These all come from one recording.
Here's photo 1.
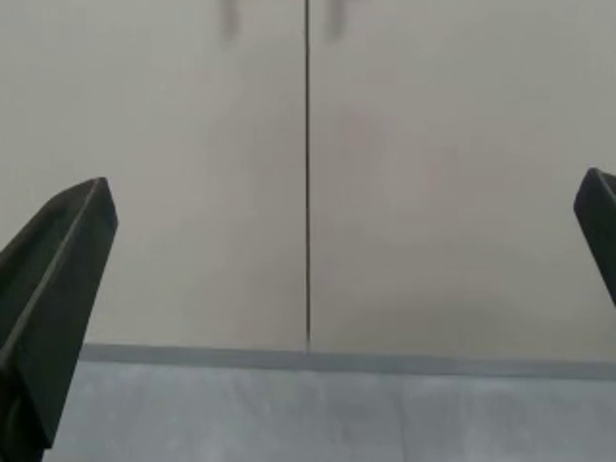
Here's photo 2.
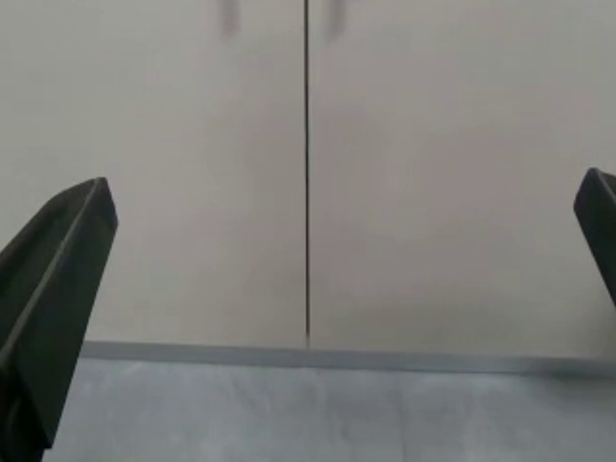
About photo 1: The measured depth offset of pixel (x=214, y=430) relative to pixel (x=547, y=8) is 0.307 metres.
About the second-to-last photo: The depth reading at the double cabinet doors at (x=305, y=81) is 0.484 metres.
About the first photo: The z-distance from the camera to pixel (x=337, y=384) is 0.783 metres.
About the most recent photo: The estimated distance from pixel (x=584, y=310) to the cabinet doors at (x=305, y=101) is 0.380 metres.
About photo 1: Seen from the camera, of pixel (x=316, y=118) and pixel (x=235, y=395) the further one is pixel (x=235, y=395).
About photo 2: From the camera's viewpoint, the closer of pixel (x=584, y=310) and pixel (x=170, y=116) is pixel (x=170, y=116).
